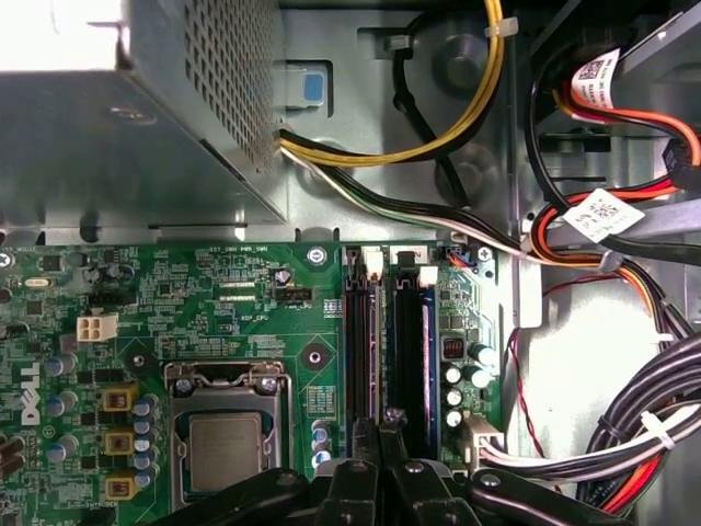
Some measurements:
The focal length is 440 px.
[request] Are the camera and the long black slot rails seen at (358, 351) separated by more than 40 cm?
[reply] No
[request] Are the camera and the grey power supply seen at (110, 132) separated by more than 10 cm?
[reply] No
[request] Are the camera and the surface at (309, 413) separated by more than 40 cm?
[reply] No
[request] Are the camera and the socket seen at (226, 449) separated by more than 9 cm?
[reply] Yes
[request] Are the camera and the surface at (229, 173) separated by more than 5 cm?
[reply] Yes
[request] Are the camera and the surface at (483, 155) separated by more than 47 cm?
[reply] No
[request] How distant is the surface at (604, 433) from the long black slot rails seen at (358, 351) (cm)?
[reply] 9.4
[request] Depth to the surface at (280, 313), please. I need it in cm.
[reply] 18.7
